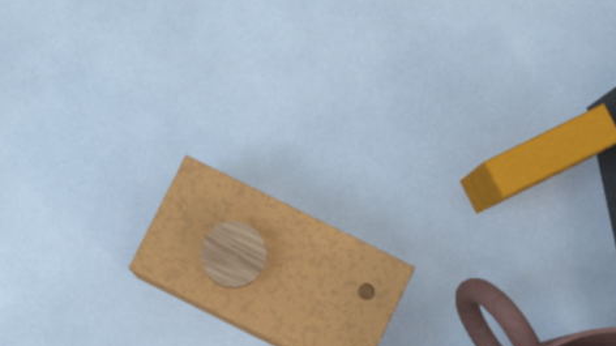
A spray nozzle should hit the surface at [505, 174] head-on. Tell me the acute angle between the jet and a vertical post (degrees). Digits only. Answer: 0
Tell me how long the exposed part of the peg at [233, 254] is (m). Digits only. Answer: 0.01
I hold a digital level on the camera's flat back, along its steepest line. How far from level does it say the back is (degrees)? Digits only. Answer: 12
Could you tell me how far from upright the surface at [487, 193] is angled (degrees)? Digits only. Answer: 0
